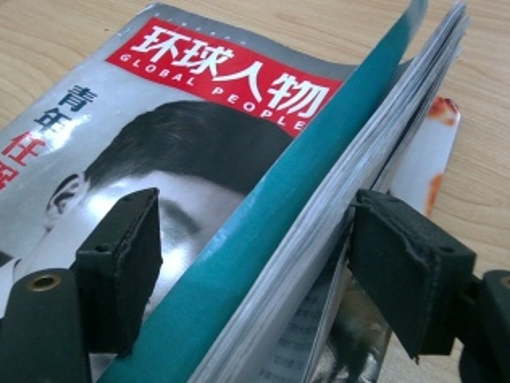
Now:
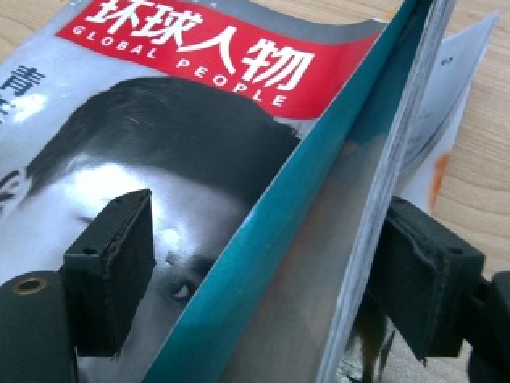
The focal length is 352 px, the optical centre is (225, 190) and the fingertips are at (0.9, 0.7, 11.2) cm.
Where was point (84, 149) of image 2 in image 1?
[134, 159]
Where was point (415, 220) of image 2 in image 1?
[408, 219]
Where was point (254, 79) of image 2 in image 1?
[278, 107]
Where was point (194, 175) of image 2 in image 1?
[229, 184]
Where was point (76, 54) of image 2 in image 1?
[124, 78]
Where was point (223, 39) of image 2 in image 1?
[251, 72]
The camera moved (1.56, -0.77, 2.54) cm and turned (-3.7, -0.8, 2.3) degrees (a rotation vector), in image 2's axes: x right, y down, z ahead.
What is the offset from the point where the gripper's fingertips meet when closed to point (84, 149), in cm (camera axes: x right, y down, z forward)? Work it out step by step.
In image 1: (134, 159)
Lens distortion: small
Without the rotation = (134, 159) rotated by (3.7, 0.8, -2.3) degrees = (137, 140)
Parallax in x = 137 − 84 = 53 px
Pixels from centre = 137 − 225 = -88 px
Depth = (focal length × move right − pixels from centre × move ahead) / parallax = (352 × 1.56 − (-88) × 2.54) / 53 = (549.12 − (-223.52)) / 53 = 772.64 / 53 = 14.6 cm
Right of the camera = (x − centre x) × depth / focal length = (84 − 225) × 14.6 / 352 = -5.8 cm
Down from the camera = (y − centre y) × depth / focal length = (149 − 190) × 14.6 / 352 = -1.7 cm
Offset = (right, down, depth) − fingertips = (-5.8, -1.7, 14.6) − (0.9, 0.7, 11.2) = (-6.7, -2.4, 3.4) cm
Between the fingers? no
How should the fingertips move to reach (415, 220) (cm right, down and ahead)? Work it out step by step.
In image 1: (408, 219)
Lens distortion: small
Without the rotation = (408, 219) rotated by (3.7, 0.8, -2.3) degrees = (414, 189)
Parallax in y = 189 − 220 = -31 px
Pixels from centre = 189 − 190 = -1 px
Depth = (focal length × move down − pixels from centre × move ahead) / parallax = (352 × (-0.77) − (-1) × 2.54) / (-31) = (-271.04 − (-2.54)) / (-31) = -268.5 / (-31) = 8.7 cm
Right of the camera = (x − centre x) × depth / focal length = (415 − 225) × 8.7 / 352 = 4.7 cm
Down from the camera = (y − centre y) × depth / focal length = (220 − 190) × 8.7 / 352 = 0.7 cm
Offset = (right, down, depth) − fingertips = (4.7, 0.7, 8.7) − (0.9, 0.7, 11.2) = (3.8, 0.0, -2.5) cm
Between the fingers? maybe
